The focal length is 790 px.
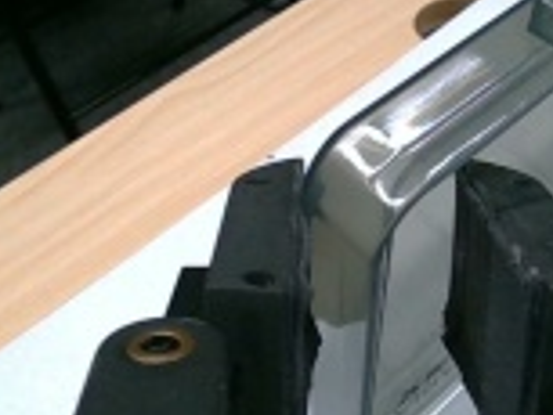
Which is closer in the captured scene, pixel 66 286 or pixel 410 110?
pixel 410 110

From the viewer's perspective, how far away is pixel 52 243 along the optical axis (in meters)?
0.339

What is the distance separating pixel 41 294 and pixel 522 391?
0.275 metres

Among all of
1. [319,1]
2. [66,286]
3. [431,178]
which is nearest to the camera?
[431,178]

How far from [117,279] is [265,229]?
215 millimetres

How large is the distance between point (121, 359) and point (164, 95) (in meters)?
0.342

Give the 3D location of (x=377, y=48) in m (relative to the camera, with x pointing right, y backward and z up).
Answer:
(0.053, -0.402, 0.082)

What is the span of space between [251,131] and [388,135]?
282mm

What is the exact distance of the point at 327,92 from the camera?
1.258 ft

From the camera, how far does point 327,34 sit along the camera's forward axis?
16.32 inches

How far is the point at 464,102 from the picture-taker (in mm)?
93

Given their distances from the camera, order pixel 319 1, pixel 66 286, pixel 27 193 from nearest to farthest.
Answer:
1. pixel 66 286
2. pixel 27 193
3. pixel 319 1

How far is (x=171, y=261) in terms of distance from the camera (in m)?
0.294

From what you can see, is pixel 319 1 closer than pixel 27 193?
No

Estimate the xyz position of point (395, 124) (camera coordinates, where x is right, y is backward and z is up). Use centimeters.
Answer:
(1.4, -9.2, 1.0)

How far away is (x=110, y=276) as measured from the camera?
294mm

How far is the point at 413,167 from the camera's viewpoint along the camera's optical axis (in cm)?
9.0

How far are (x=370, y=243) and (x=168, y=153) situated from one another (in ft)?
0.929

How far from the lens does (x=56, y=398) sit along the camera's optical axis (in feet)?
0.859

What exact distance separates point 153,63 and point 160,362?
4.869 feet

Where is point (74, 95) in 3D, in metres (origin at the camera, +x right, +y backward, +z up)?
(-0.368, -1.468, 0.205)

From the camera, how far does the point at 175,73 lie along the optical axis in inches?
57.69
